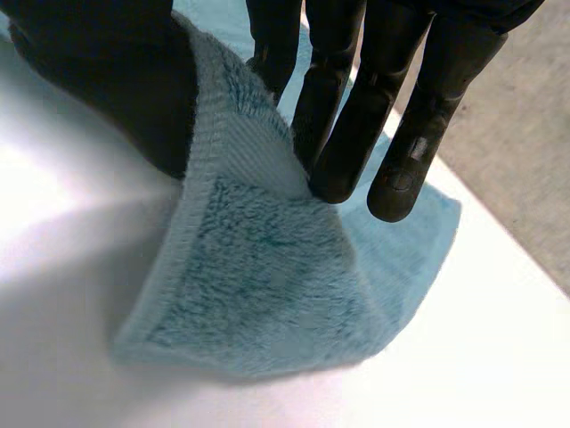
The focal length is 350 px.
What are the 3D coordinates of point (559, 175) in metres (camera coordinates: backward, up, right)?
(-0.506, 0.052, 0.405)

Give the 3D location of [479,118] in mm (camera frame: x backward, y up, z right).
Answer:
(-547, 146, 310)

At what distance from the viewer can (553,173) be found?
1.672ft

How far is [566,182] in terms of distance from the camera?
0.503m

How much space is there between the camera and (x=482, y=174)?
56.2 cm

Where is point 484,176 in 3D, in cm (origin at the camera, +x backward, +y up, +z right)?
(-56.1, 5.6, 32.5)

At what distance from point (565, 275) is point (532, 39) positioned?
1.149 ft

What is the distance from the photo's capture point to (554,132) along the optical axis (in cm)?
49.8

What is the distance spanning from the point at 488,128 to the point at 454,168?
0.078m

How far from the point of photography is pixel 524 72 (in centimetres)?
50.2

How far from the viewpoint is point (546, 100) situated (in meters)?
0.495

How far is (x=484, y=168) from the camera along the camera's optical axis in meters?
0.559

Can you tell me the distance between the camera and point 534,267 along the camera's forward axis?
52.3cm

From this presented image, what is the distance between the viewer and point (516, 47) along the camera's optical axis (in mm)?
500
